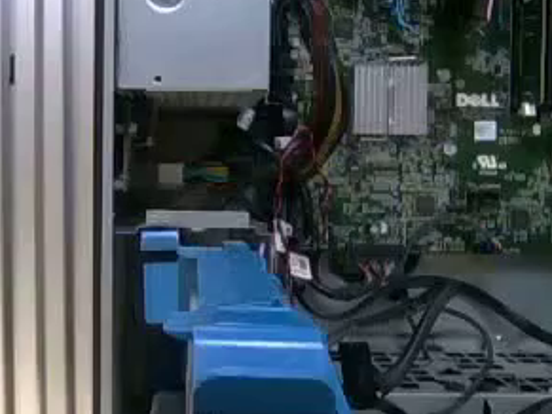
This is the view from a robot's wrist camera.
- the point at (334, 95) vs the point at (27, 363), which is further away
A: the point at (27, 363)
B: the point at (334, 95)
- A
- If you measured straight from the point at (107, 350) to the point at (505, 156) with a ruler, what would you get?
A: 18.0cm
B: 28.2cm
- B
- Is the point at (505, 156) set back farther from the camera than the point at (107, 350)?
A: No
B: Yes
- B
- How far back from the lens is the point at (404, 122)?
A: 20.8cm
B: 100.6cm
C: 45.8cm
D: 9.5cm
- C
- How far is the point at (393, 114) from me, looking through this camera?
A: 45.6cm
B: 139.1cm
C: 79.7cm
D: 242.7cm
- A
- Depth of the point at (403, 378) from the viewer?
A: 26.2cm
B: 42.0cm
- B
